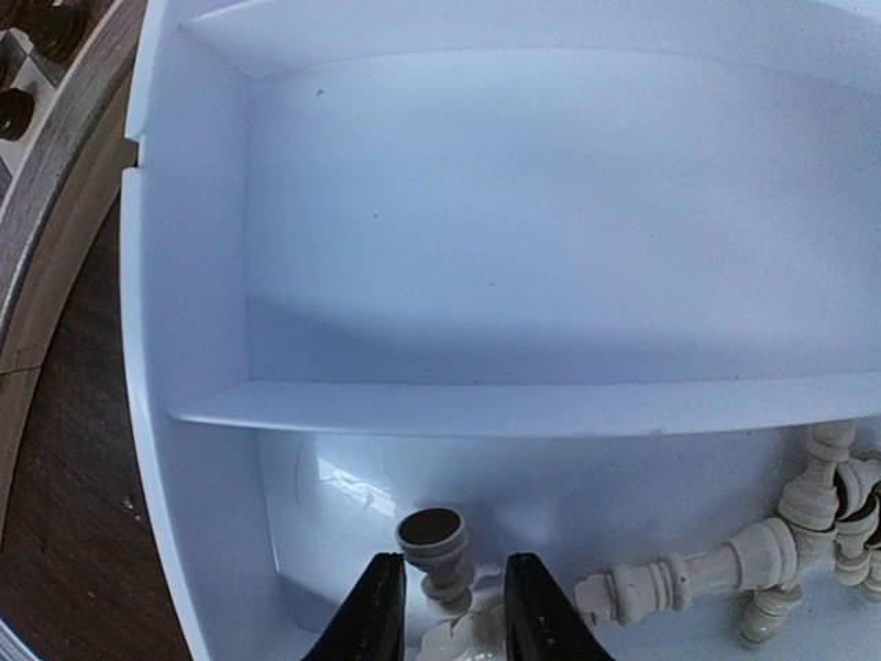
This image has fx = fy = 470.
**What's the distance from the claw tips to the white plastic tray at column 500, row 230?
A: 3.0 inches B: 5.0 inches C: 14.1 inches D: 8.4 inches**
A

